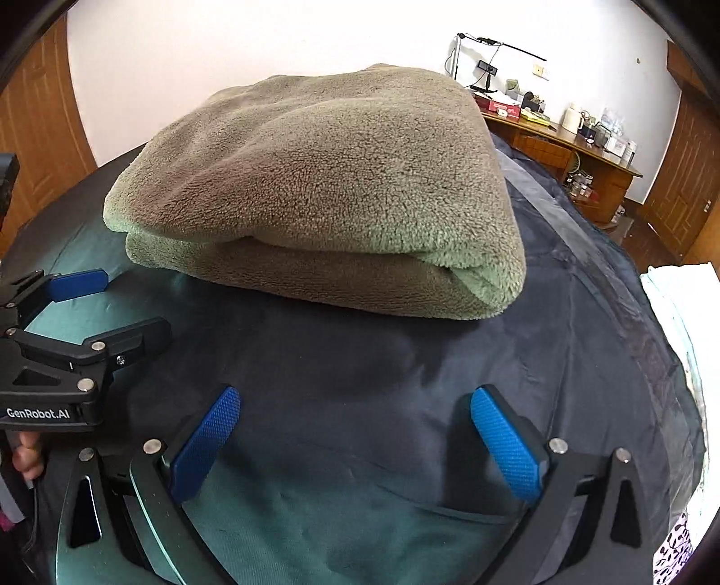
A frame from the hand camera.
Input: Which has the larger distance to the camera, point (504, 213) or point (355, 285)?
Output: Point (355, 285) is more distant.
Input: distance camera point (165, 133)
Output: 11.2 cm or so.
Input: Point (560, 195) and point (341, 395): which of them is farther from the lens?
Output: That would be point (560, 195).
Input: I want to know how far point (372, 502) is from the camera.
Output: Point (372, 502) sits about 8.9 cm away.
Input: quick q: point (271, 200) under 20 cm from the cam?
Output: Yes.
Input: Find the real distance, not the image one, between point (372, 502) and point (355, 285).
Output: Approximately 9.4 cm.
